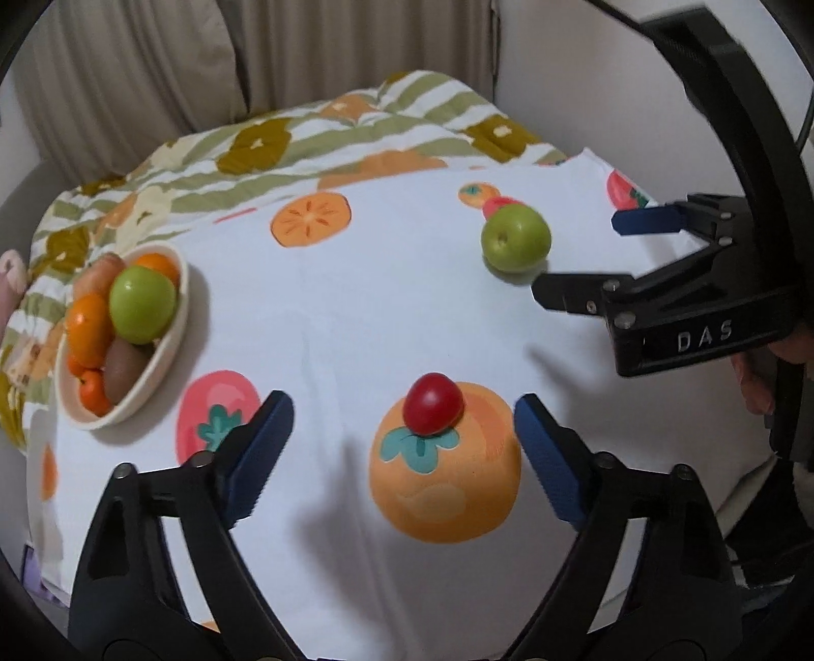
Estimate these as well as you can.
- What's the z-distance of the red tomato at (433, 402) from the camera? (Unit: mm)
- 159mm.
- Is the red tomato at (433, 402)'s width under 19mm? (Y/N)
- N.
